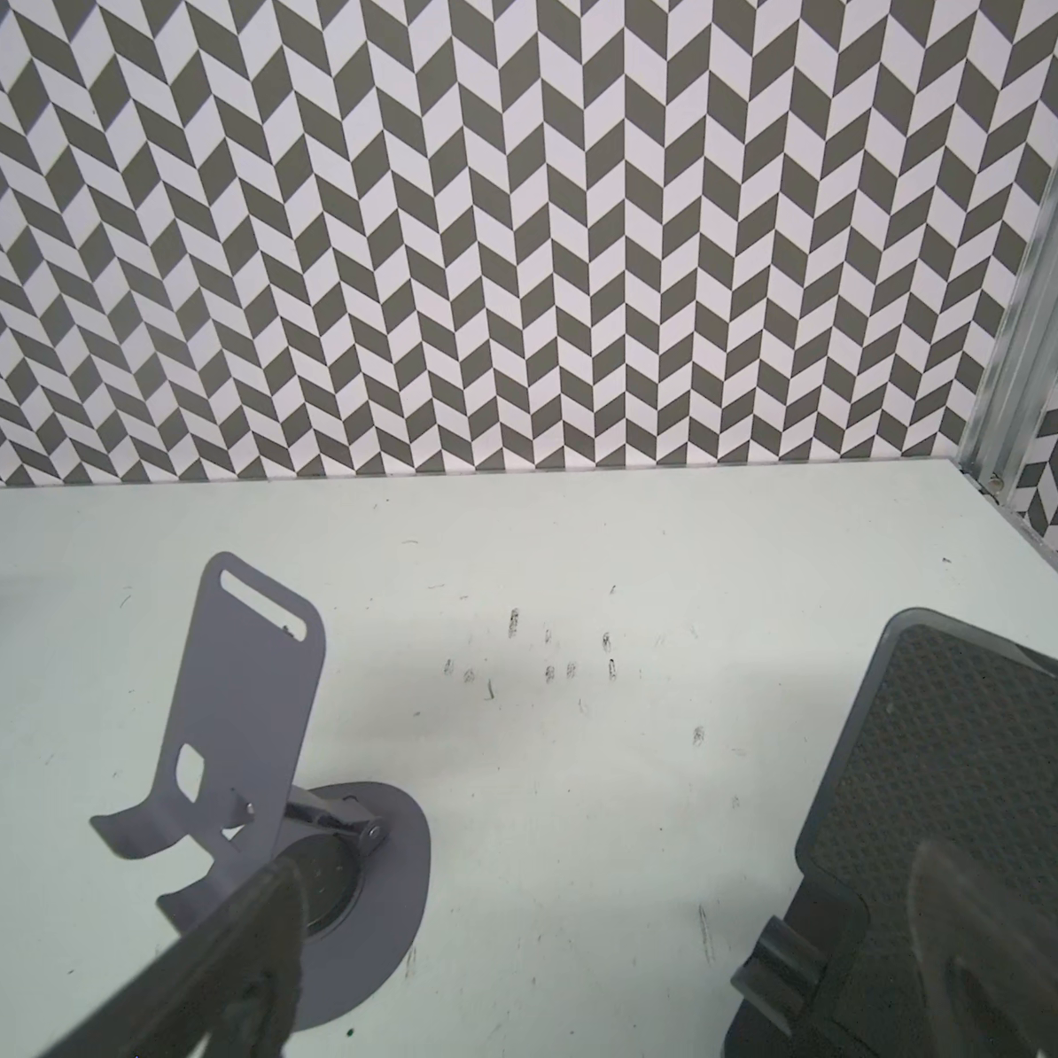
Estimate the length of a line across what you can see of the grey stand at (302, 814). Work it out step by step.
Physical span ≈ 10.5 cm
Edge pixels: (170, 707), (423, 912)
Apparent span = √((423 - 170)² + (912 - 707)²) = 326 px
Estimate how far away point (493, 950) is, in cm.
19.7
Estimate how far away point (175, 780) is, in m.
0.18
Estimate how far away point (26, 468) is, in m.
0.48
